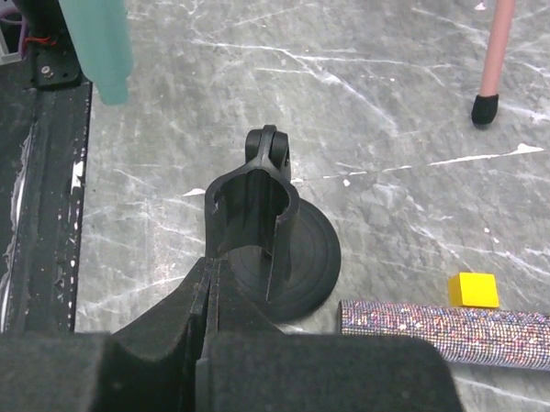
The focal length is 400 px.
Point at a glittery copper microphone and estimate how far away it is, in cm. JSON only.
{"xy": [488, 337], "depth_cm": 26.8}
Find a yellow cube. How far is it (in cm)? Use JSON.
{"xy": [470, 286], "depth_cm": 29.5}
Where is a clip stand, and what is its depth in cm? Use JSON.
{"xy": [302, 265], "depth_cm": 33.1}
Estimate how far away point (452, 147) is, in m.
0.367
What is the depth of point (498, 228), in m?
0.333
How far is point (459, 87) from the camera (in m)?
0.390
